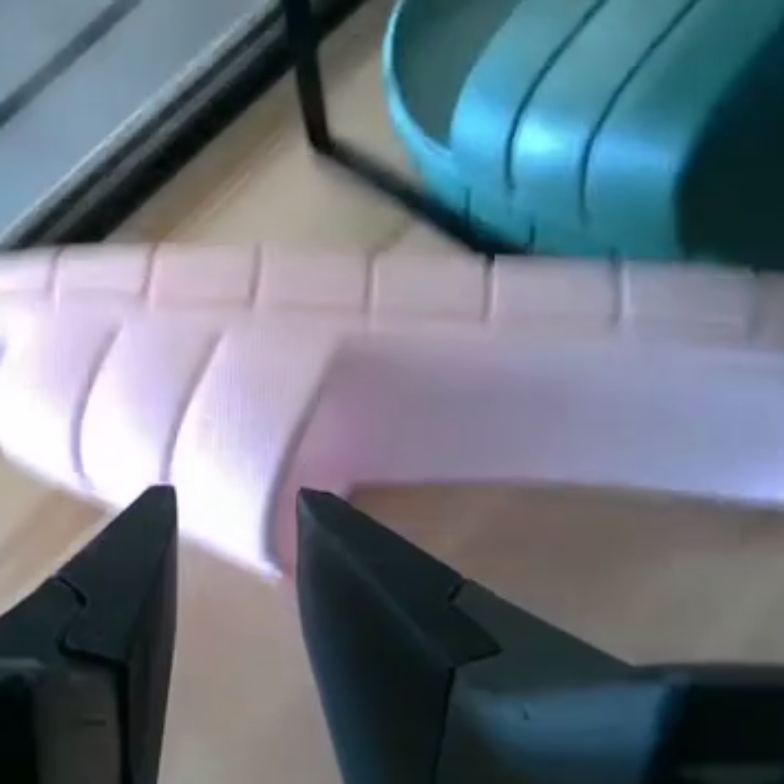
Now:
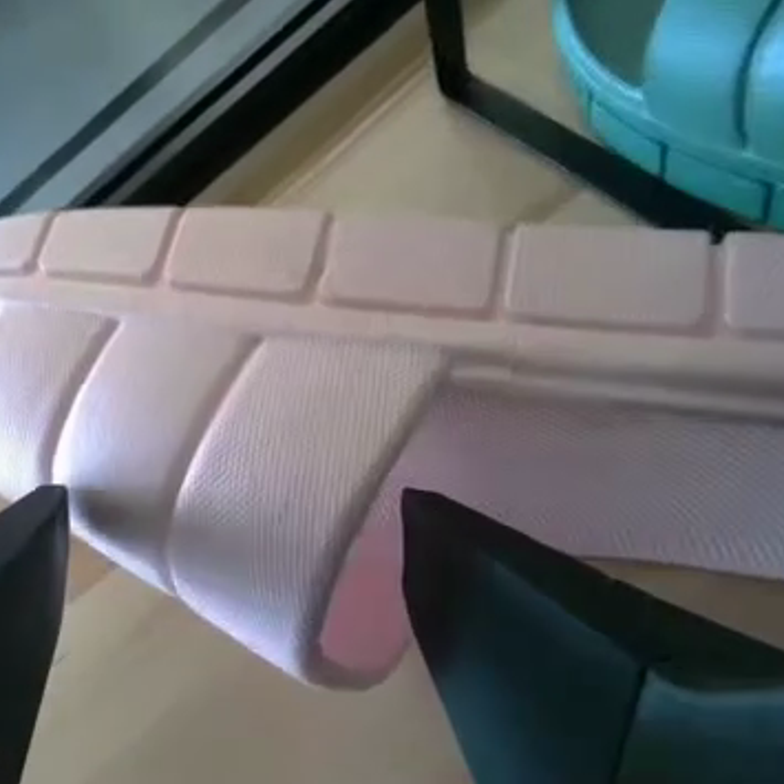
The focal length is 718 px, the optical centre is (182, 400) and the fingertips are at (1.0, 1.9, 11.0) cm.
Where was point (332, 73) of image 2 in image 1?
[224, 128]
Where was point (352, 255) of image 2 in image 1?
[276, 274]
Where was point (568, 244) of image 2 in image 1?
[408, 272]
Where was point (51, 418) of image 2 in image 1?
[79, 398]
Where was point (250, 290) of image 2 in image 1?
[212, 299]
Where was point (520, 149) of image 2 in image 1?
[371, 189]
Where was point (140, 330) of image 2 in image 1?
[138, 329]
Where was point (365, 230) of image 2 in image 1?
[283, 258]
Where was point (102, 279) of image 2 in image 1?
[107, 295]
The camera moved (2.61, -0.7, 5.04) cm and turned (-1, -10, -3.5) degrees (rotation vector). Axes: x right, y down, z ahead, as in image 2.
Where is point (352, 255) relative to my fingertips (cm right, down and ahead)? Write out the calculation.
Match in image 1: (276, 274)
Lens distortion: small
With the camera's turn undone = (276, 274) rotated by (1, 10, 3.5) degrees = (417, 266)
Shift in x = 417 − 352 = 65 px
Pixels from centre = 417 − 182 = 235 px
Depth = (focal length × move right − pixels from centre × move ahead) ÷ shift = (718 × 2.61 − 235 × 5.04) ÷ 65 = (1873.98 − 1184.4) ÷ 65 = 689.58 ÷ 65 = 10.6 cm
Right of the camera = (x − centre x) × depth ÷ focal length = (352 − 182) × 10.6 ÷ 718 = 2.5 cm
Down from the camera = (y − centre y) × depth ÷ focal length = (255 − 400) × 10.6 ÷ 718 = -2.1 cm
Offset = (right, down, depth) − fingertips = (2.5, -2.1, 10.6) − (1.0, 1.9, 11.0) = (1.5, -4.0, -0.4) cm
Between the fingers? no
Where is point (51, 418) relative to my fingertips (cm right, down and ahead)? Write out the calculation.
Match in image 1: (79, 398)
Lens distortion: small
With the camera's turn undone = (79, 398) rotated by (1, 10, 3.5) degrees = (206, 383)
Shift in x = 206 − 51 = 155 px
Pixels from centre = 206 − 182 = 24 px
Depth = (focal length × move right − pixels from centre × move ahead) ÷ shift = (718 × 2.61 − 24 × 5.04) ÷ 155 = (1873.98 − 120.96) ÷ 155 = 1753.02 ÷ 155 = 11.3 cm
Right of the camera = (x − centre x) × depth ÷ focal length = (51 − 182) × 11.3 ÷ 718 = -2.1 cm
Down from the camera = (y − centre y) × depth ÷ focal length = (418 − 400) × 11.3 ÷ 718 = 0.3 cm
Offset = (right, down, depth) − fingertips = (-2.1, 0.3, 11.3) − (1.0, 1.9, 11.0) = (-3.1, -1.6, 0.3) cm
Between the fingers? maybe
